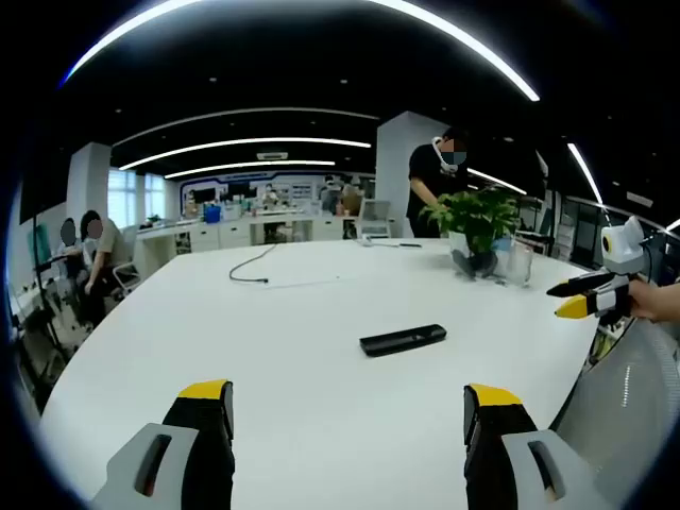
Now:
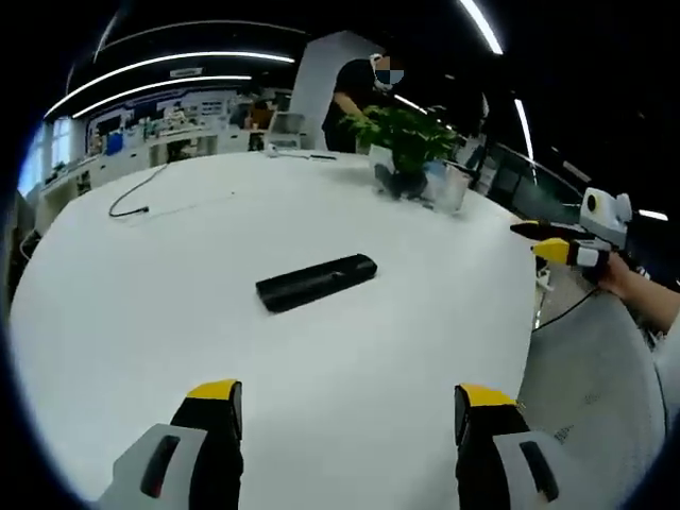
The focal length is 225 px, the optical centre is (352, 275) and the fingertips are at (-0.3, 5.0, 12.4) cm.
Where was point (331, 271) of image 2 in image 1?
[413, 334]
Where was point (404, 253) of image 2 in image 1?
[472, 323]
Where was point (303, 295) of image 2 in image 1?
[392, 349]
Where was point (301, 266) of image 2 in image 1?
[392, 330]
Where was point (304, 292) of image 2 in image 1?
[393, 347]
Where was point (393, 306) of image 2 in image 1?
[457, 359]
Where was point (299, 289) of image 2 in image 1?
[390, 345]
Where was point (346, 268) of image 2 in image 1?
[425, 333]
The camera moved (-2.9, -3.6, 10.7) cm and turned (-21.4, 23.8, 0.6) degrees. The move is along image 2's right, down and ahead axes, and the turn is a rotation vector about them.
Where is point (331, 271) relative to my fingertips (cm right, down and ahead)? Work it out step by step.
Match in image 1: (413, 334)
Lens distortion: too large to triangulate
Estimated depth ≈ 26.1 cm
Right of the camera = (x - centre x) · depth / focal length = (331 - 352) · 26.1 / 225 = -2.4 cm
Down from the camera = (y - centre y) · depth / focal length = (271 - 275) · 26.1 / 225 = -0.5 cm
From the fingertips = (right, down, depth) - fingertips = (-2.4, -0.5, 26.1) - (-0.3, 5.0, 12.4) = (-2.1, -5.5, 13.7) cm
If I closed now, would that point be between the fingertips? no
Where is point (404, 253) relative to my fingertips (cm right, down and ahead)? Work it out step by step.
Match in image 1: (472, 323)
Lens distortion: too large to triangulate
Estimated depth ≈ 36.1 cm
Right of the camera ≈ 8.5 cm
Down from the camera ≈ -3.6 cm
From the fingertips = (right, down, depth) - fingertips = (8.5, -3.6, 36.1) - (-0.3, 5.0, 12.4) = (8.8, -8.6, 23.7) cm
If I closed now, would that point be between the fingertips? no
